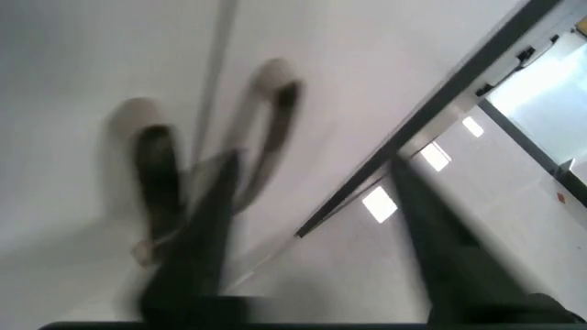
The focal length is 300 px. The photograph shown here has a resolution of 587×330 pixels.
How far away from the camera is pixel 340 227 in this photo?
970mm

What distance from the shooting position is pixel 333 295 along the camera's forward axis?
85.8 cm

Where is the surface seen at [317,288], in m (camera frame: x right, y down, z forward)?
(0.069, 0.335, 0.840)

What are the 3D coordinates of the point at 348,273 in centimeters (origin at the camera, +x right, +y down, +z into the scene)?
(16.5, 31.5, 90.0)

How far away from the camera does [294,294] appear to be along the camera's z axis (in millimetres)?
802

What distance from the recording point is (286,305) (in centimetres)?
77.8

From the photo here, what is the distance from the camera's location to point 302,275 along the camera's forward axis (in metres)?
0.83

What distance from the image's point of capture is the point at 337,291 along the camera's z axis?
86.3cm

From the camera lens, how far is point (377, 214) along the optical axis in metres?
1.07

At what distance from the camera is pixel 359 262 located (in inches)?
36.91

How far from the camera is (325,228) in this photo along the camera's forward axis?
94.1 centimetres
